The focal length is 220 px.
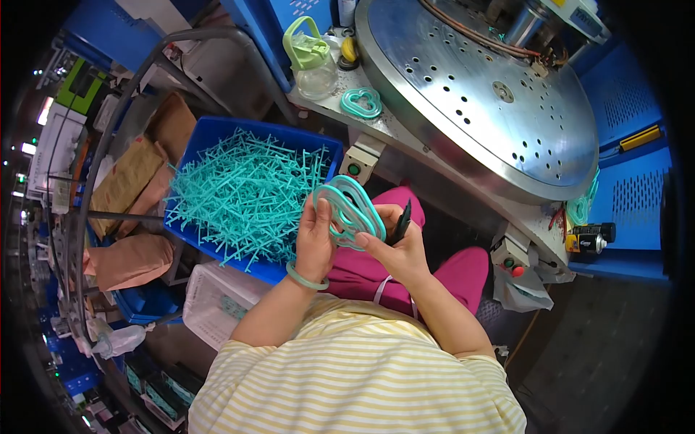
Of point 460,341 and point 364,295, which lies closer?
point 460,341

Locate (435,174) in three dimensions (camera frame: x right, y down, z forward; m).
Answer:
(0.441, -0.224, 0.919)

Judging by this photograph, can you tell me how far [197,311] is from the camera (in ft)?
3.015

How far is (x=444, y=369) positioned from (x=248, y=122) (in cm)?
103.1

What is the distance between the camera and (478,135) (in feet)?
1.349

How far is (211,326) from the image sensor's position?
3.230 ft

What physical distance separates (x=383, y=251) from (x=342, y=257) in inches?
10.67

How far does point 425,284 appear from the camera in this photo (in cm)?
28.8

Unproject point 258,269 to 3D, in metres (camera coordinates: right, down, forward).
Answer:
(-0.309, 0.175, 0.808)

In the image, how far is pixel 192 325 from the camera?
85.4 centimetres

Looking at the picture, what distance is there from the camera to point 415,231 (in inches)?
11.07

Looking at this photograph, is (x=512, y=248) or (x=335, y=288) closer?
(x=335, y=288)

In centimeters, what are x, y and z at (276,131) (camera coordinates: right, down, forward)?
(-25.7, -38.8, 85.1)

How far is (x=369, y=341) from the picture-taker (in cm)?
27.0

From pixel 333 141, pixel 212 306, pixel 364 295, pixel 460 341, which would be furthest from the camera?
pixel 212 306

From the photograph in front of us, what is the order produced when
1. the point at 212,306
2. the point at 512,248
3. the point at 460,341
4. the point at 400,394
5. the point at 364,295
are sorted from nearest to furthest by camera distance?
the point at 400,394 → the point at 460,341 → the point at 364,295 → the point at 512,248 → the point at 212,306

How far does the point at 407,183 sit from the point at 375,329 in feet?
1.533

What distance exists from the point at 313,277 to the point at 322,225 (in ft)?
0.267

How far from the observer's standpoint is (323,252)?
32.2cm

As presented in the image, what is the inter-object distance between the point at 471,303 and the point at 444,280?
102 millimetres

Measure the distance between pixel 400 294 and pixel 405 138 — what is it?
1.258 feet

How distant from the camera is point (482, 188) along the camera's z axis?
0.502m

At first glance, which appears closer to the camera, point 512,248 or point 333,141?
point 512,248
